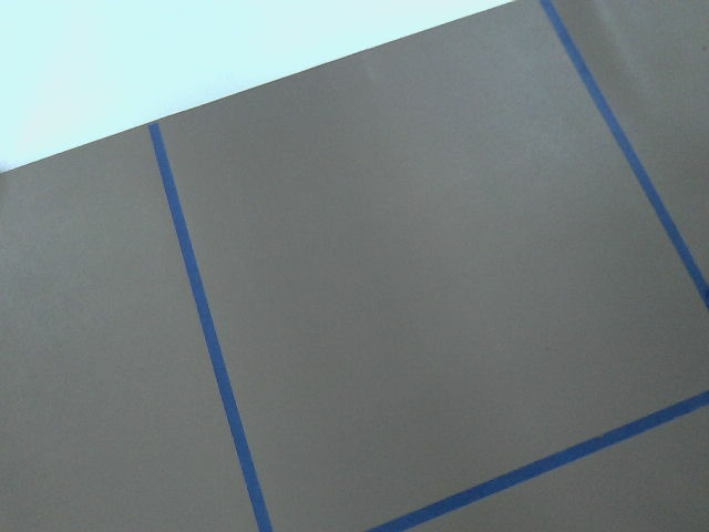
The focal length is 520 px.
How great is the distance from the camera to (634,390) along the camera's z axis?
1.371ft

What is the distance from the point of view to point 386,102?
1.652 ft

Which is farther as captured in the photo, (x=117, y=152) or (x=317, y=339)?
(x=117, y=152)

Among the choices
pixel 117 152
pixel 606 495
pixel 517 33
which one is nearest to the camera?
pixel 606 495

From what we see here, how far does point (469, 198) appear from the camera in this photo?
47.2 centimetres

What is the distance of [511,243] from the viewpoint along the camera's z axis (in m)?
0.46

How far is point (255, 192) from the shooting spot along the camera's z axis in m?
0.48

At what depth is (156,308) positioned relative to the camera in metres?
0.45

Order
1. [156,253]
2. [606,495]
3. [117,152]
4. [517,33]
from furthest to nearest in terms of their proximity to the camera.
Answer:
[517,33] → [117,152] → [156,253] → [606,495]

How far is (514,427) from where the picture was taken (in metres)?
0.41

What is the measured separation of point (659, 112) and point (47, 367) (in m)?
0.60

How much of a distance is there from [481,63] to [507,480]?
1.271 ft

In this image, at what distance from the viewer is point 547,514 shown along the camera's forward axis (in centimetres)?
39.2

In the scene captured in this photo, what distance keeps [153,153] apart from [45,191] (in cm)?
10.5

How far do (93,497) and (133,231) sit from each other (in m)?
0.22

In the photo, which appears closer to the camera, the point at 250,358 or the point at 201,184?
the point at 250,358

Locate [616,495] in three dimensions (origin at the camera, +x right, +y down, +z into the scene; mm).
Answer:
(201, 175, 395)

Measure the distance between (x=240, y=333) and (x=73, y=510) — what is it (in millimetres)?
185

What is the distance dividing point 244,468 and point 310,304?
5.56 inches

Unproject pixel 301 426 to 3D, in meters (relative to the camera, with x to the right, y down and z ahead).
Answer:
(-0.043, 0.127, 0.415)

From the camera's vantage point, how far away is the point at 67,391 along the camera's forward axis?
427mm

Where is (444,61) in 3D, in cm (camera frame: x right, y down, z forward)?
(9.0, -20.8, 51.7)

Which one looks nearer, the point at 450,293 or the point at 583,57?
the point at 450,293
